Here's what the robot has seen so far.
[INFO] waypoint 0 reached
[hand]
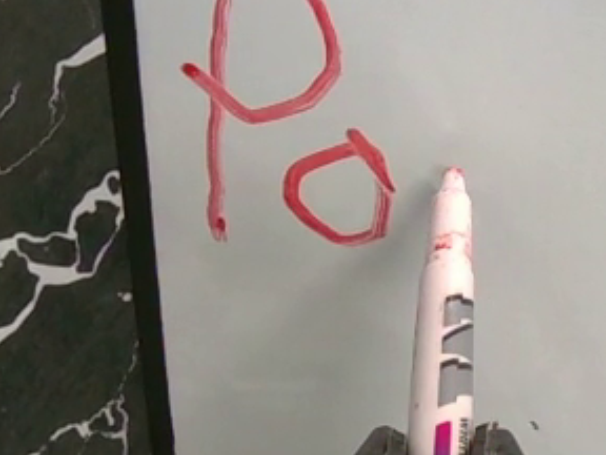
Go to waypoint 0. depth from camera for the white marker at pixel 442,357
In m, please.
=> 0.144 m
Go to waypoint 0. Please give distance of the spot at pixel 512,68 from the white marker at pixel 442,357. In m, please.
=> 0.066 m
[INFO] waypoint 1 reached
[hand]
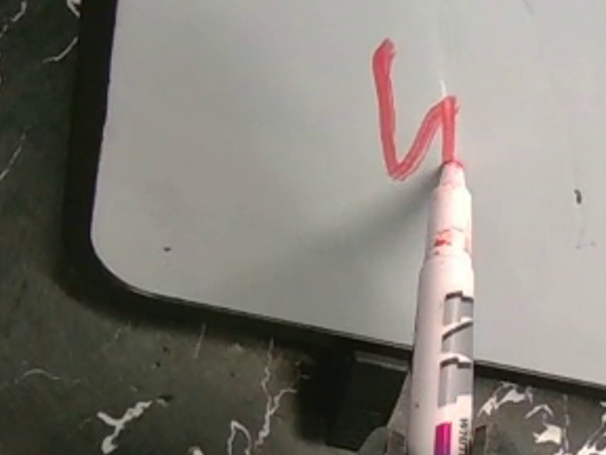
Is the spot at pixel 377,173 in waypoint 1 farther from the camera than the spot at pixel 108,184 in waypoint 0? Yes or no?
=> no
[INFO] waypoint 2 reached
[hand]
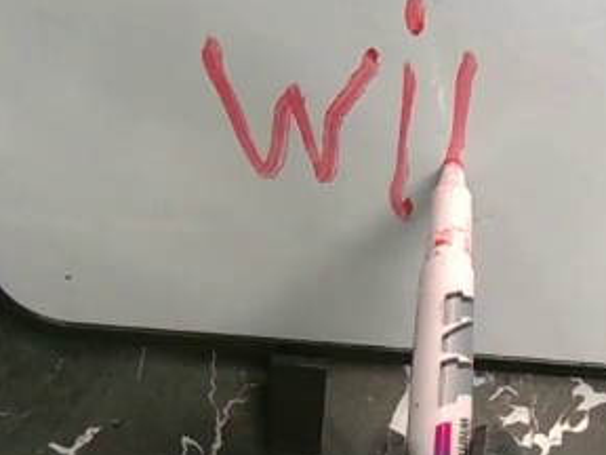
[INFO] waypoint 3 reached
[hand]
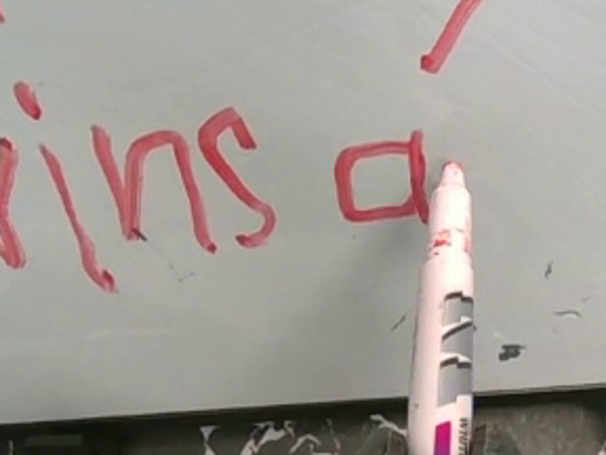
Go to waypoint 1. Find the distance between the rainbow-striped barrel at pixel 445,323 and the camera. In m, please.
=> 0.149 m
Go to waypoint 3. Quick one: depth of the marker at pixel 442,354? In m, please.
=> 0.141 m
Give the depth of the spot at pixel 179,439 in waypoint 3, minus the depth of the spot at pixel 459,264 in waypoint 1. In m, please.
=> 0.101 m
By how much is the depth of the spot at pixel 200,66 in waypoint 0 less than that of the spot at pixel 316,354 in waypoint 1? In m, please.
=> 0.058 m
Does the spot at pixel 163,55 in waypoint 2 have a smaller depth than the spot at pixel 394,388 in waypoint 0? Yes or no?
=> yes
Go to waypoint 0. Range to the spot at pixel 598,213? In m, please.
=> 0.196 m
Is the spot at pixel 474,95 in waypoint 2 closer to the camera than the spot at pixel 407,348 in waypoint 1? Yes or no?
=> yes
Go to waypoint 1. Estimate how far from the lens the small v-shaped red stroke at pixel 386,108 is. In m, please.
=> 0.178 m
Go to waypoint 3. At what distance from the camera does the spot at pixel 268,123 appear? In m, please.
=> 0.183 m
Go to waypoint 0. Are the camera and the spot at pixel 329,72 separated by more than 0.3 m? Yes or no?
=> no
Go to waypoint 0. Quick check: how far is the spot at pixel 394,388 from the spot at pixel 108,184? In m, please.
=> 0.144 m
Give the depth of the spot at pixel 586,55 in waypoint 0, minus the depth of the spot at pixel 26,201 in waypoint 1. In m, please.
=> -0.062 m
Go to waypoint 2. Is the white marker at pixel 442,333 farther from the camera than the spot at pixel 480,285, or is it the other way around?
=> the spot at pixel 480,285
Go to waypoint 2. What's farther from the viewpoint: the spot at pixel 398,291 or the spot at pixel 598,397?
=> the spot at pixel 598,397
